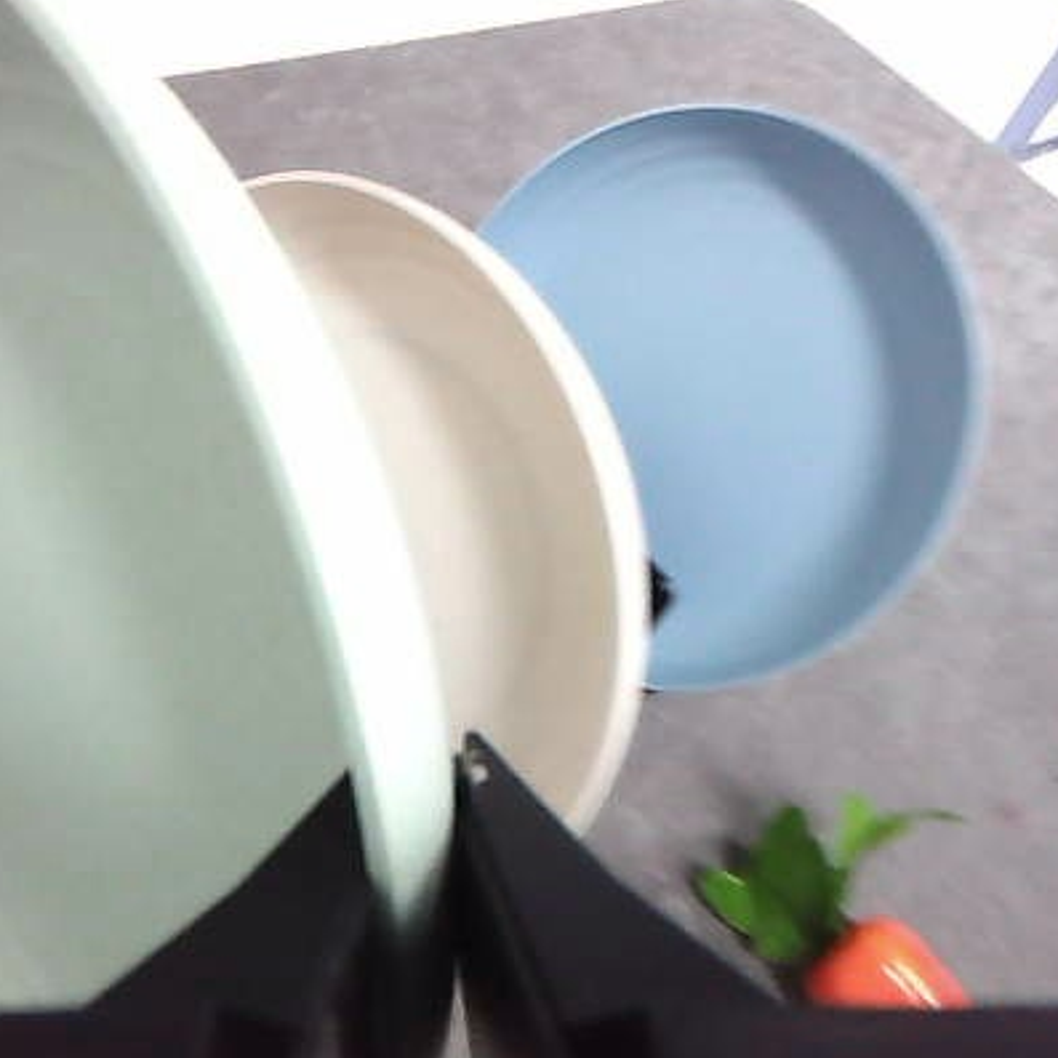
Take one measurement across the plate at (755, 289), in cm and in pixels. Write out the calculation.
Real span: about 18.6 cm
Edges: (667, 109), (860, 623)
Apparent span = sqrt((860 - 667)^2 + (623 - 109)^2) = 549 px
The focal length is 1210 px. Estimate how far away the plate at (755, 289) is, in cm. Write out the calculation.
Distance from the camera = focal length * real span / apparent span = 1210 * 18.6 / 549 = 41.0 cm
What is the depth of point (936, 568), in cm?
56.2
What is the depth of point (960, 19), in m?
1.221
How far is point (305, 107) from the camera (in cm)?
66.2
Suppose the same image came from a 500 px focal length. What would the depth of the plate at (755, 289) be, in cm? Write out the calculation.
Distance from the camera = focal length * real span / apparent span = 500 * 18.6 / 549 = 16.9 cm
